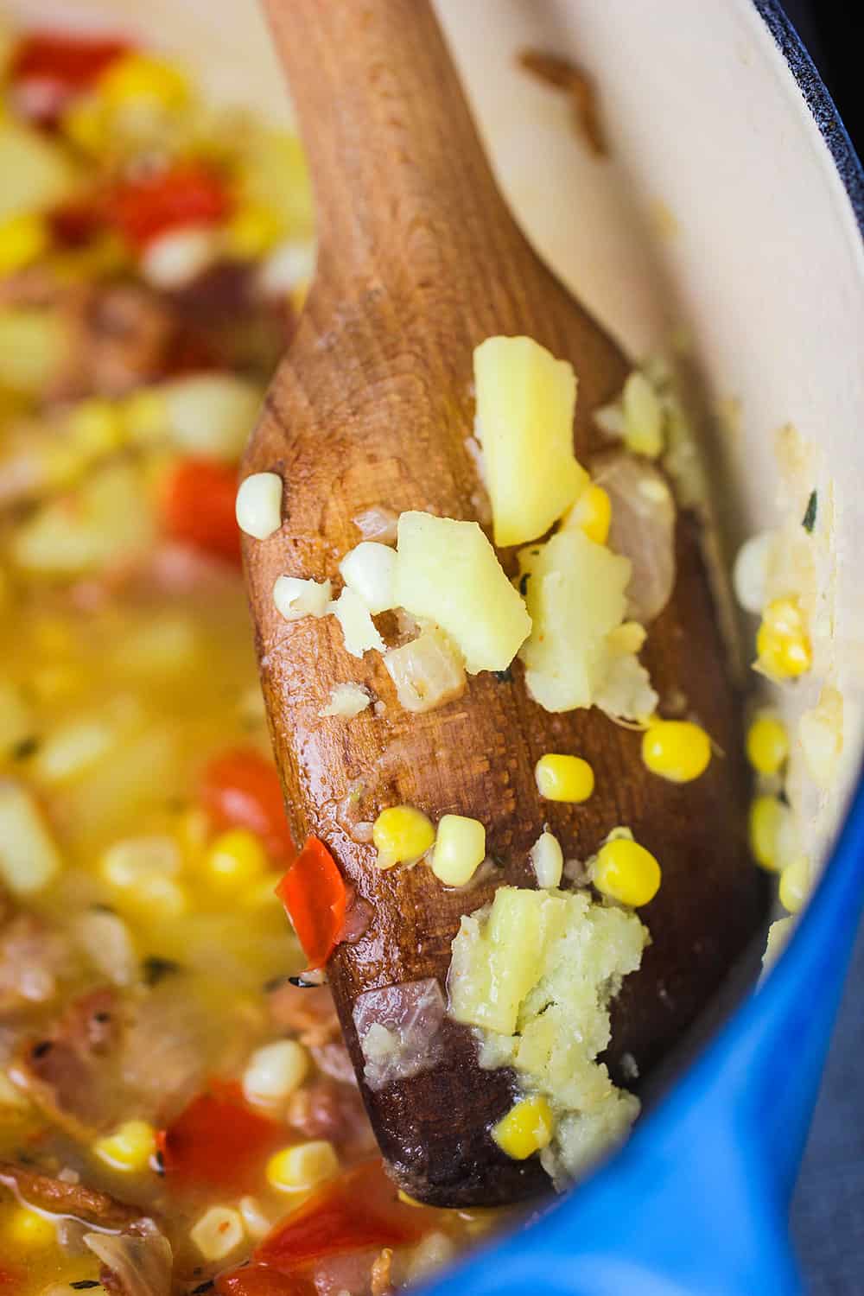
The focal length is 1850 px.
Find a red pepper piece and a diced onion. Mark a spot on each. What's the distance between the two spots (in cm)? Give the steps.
Red pepper piece: pixel (344, 1221), depth ~ 23.1 cm
Diced onion: pixel (641, 530), depth ~ 23.4 cm
Gap across the image ~ 9.4 cm
Depth gap = 23.4 - 23.1 = 0.3 cm
Total distance = sqrt(gap across the image**2 + depth gap**2) = sqrt(9.4**2 + 0.3**2) = 9.4 cm
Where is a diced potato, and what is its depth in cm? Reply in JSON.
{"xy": [526, 435], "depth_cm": 22.2}
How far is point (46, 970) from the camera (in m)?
0.26
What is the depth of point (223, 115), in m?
0.34
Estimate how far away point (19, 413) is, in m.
0.33
